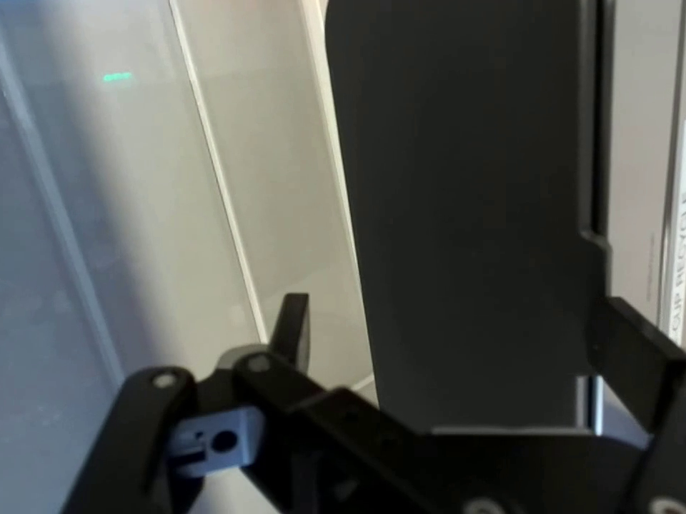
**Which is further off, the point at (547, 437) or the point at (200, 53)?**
point at (200, 53)

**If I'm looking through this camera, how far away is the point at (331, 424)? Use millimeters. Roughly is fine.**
88

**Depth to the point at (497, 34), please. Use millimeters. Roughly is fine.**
156

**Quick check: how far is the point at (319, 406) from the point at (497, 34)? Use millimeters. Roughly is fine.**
123

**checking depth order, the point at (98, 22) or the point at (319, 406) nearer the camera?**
point at (319, 406)

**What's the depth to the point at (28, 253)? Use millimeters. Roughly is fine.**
302

